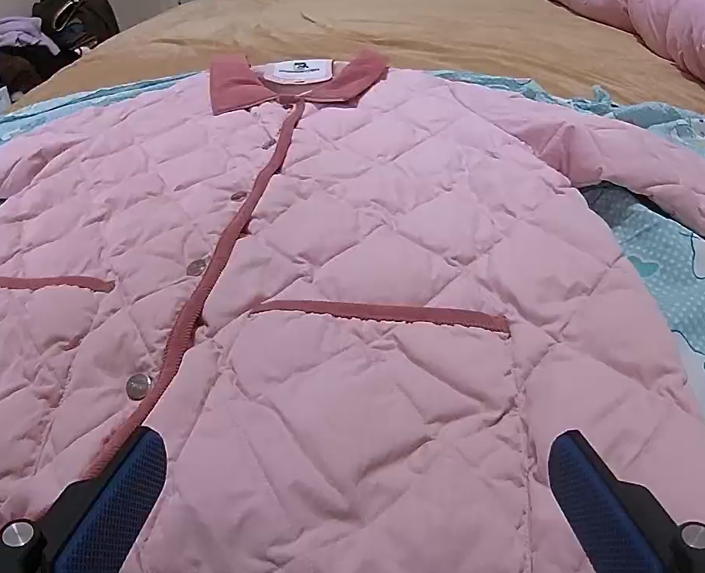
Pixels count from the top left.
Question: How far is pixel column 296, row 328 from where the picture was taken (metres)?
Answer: 0.254 m.

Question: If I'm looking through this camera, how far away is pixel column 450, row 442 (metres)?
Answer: 0.196 m.

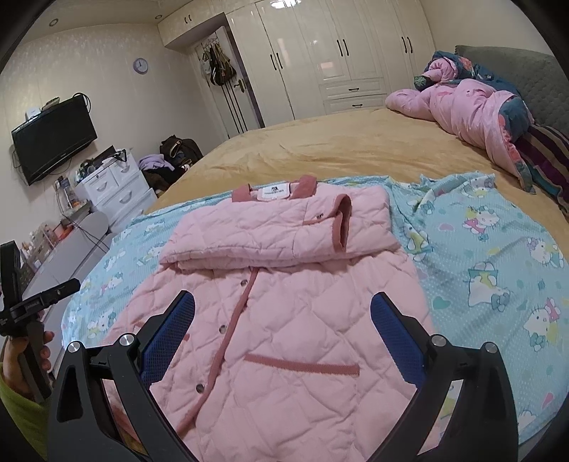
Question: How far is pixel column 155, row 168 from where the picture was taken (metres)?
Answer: 1.666 m.

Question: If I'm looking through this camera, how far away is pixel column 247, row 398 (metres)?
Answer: 0.201 m.

